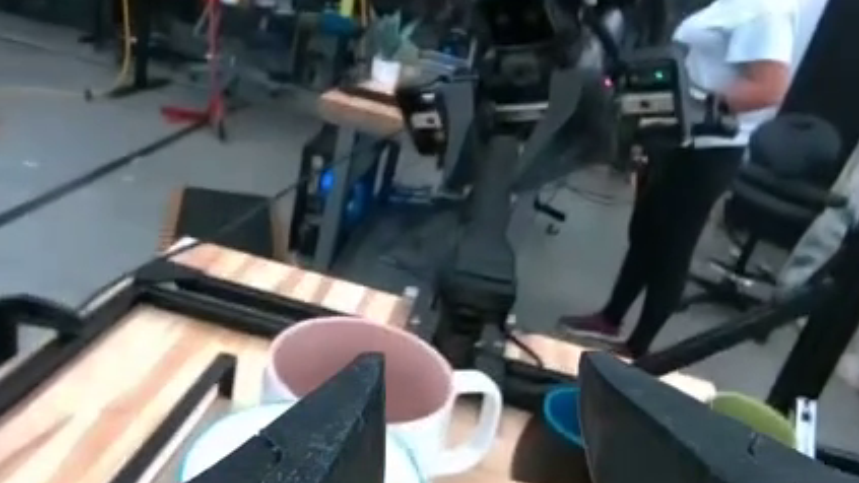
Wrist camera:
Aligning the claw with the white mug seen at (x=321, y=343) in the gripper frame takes 6.4 centimetres to the left and 9.9 centimetres down.
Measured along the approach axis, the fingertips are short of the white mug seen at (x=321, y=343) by 21.1 centimetres.
